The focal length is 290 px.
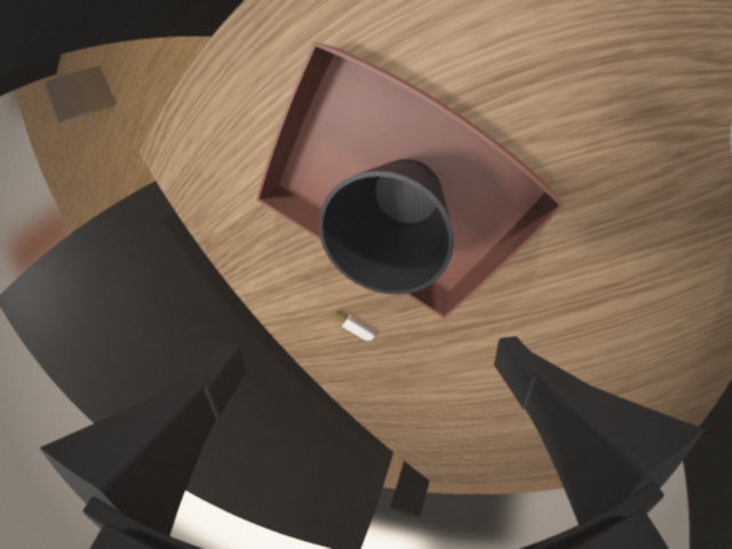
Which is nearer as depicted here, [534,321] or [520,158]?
[520,158]

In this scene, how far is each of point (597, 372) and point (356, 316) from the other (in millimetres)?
349

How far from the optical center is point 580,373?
0.979ft

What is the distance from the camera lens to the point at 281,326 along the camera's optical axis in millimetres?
424

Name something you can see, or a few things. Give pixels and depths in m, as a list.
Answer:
- plug (355, 325): 0.348 m
- cup (388, 228): 0.244 m
- tray (392, 125): 0.207 m

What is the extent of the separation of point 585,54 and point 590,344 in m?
0.310

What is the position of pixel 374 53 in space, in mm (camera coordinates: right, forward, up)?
(7, 176, 172)

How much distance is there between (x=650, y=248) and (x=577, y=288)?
0.094 metres

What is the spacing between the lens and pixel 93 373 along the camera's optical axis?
310 millimetres

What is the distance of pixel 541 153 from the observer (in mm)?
183

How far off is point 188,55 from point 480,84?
1401 millimetres

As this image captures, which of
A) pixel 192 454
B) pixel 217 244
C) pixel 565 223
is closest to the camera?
pixel 192 454

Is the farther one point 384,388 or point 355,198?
point 384,388

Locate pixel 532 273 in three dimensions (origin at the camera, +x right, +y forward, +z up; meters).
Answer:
(0.162, 0.246, 0.001)

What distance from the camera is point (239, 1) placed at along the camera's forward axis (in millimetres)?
390

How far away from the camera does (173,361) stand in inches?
17.84

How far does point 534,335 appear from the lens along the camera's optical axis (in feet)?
0.944

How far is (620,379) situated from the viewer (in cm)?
28.1
